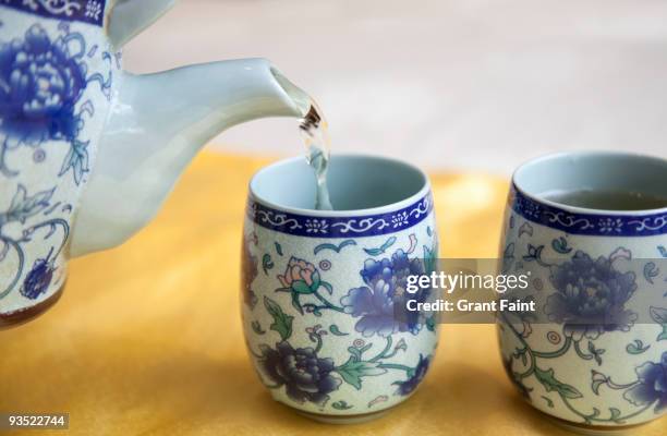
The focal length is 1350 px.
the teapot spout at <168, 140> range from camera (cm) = 45.5
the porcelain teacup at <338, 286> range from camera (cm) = 45.9
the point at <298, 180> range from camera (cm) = 51.4
